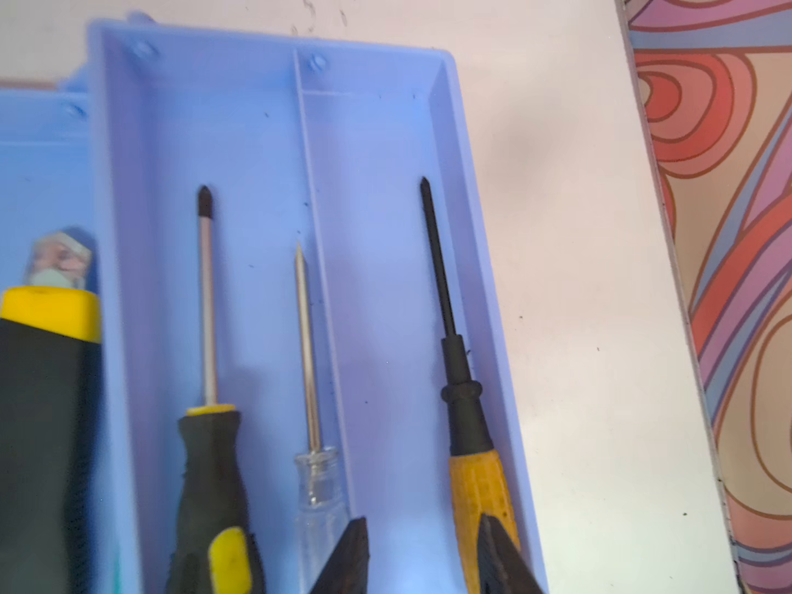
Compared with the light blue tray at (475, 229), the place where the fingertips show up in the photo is lower.
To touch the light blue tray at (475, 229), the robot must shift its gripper 24 mm to the right, 56 mm up and 81 mm forward.
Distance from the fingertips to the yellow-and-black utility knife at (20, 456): 141 mm.
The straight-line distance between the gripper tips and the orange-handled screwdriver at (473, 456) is 45 mm.
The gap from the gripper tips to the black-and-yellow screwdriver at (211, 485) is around 62 mm.
